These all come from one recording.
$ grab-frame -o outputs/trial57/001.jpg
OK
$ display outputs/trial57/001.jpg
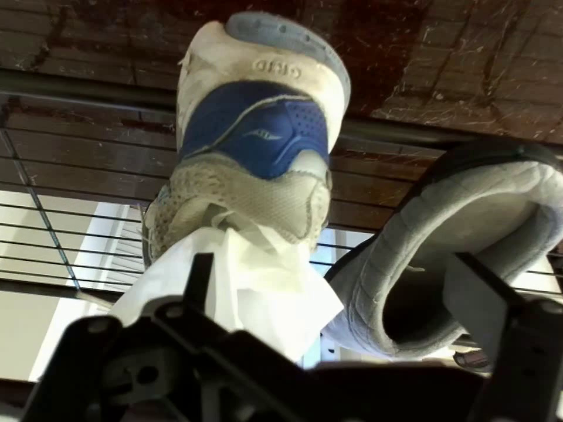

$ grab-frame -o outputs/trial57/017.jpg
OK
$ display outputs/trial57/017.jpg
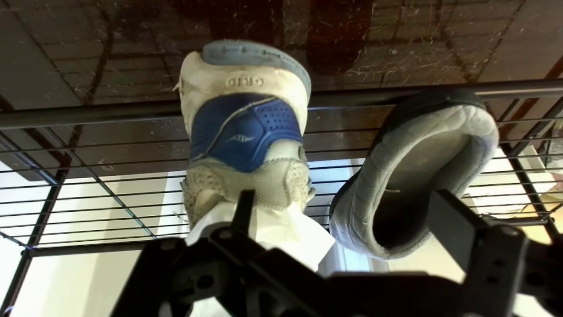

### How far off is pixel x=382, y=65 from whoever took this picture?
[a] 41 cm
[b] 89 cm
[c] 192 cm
a

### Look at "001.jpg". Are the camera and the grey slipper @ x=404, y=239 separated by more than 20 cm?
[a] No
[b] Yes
b

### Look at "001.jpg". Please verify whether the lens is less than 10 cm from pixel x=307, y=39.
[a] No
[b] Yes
a

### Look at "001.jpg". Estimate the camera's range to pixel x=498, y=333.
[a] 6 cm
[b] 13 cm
b

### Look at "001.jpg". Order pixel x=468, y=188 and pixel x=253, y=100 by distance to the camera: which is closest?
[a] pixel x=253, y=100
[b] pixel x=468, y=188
a

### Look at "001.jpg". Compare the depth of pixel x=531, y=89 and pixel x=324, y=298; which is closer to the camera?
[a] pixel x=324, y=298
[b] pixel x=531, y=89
a

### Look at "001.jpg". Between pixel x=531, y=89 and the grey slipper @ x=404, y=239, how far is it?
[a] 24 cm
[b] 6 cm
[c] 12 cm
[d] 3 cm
a

